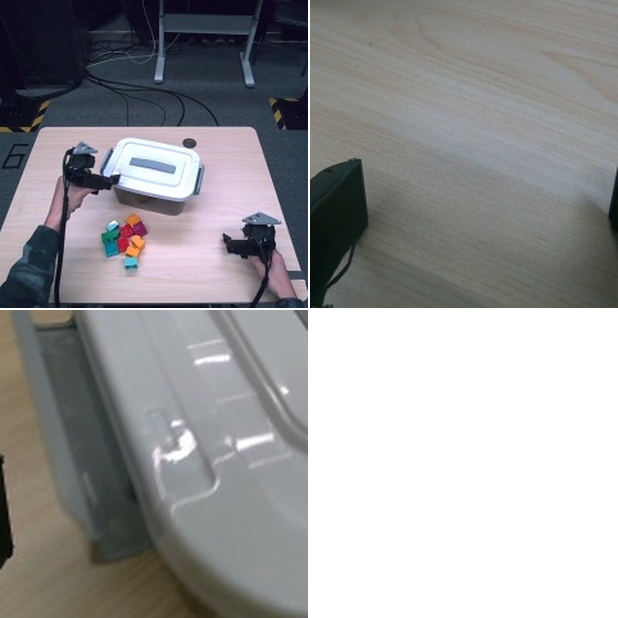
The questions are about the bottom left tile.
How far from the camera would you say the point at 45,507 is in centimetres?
24.4

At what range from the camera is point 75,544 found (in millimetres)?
235

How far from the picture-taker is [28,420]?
0.271 meters

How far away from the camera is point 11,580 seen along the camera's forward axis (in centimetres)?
22.5

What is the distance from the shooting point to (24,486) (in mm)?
250

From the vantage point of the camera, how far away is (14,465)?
10.09 inches

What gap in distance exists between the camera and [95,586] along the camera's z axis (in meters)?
0.225

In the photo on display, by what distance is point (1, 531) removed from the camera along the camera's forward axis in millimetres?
85

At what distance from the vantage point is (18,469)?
0.836 ft
